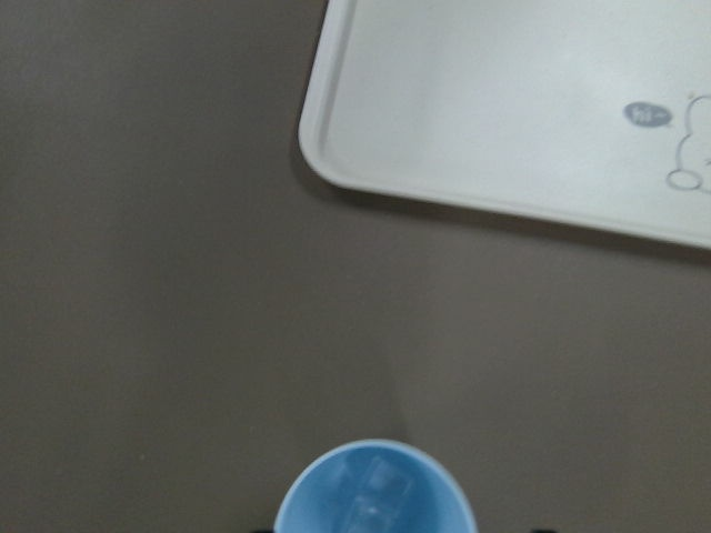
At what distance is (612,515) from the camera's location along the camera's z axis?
262 mm

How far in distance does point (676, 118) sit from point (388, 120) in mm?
171

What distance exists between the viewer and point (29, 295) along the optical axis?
295 mm

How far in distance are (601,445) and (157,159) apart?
299mm

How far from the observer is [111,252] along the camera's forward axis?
300mm

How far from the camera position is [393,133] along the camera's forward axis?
0.31 metres

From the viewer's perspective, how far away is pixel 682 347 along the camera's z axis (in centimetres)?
27.9

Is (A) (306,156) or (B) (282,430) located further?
(A) (306,156)

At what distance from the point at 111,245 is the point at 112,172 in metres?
0.05

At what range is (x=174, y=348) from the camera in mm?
287

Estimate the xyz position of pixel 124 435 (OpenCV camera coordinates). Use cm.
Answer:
(-12.5, 9.3, 27.8)

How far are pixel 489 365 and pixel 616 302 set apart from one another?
8.0 centimetres

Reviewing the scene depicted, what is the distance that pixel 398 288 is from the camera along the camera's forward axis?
0.29m

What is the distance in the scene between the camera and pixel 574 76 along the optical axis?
0.31 metres

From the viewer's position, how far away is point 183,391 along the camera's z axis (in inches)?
11.09

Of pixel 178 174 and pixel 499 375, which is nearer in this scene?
pixel 499 375

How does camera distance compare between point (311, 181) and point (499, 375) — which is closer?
point (499, 375)

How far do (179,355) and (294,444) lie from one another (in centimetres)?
8.1

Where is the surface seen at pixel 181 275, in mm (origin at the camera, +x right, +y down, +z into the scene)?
(-101, 6, 296)

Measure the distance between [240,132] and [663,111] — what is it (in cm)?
25.5

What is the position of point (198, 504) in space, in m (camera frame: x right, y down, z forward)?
(-0.083, 0.126, 0.269)
